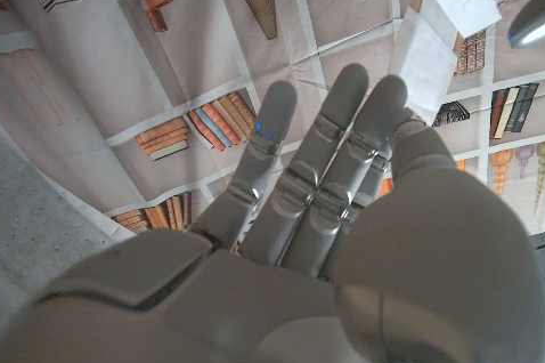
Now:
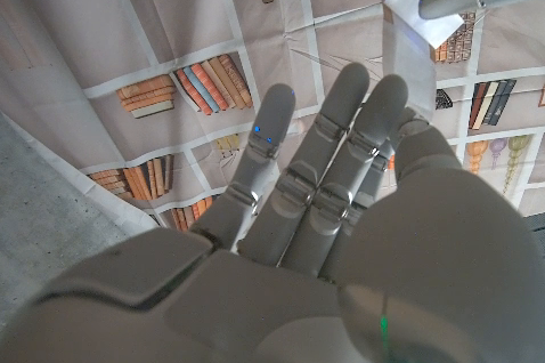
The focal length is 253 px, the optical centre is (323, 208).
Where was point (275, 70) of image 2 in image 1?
hidden
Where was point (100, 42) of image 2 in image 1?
[120, 94]
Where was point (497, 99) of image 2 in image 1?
[519, 105]
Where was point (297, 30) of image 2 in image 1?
[302, 60]
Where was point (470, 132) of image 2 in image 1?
[492, 142]
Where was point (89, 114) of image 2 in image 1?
[112, 161]
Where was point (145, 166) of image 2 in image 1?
[165, 204]
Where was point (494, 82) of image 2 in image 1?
[513, 88]
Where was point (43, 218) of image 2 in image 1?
[73, 262]
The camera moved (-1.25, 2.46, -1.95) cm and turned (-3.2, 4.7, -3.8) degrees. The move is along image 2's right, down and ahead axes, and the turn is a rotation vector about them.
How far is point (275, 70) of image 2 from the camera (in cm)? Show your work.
In image 1: hidden, so can't triangulate
Depth ≈ 56.4 cm
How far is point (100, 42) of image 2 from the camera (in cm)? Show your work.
In image 1: (120, 94)
Lens distortion: small, but non-square pixels can throw off triangulation
Depth ≈ 51.0 cm
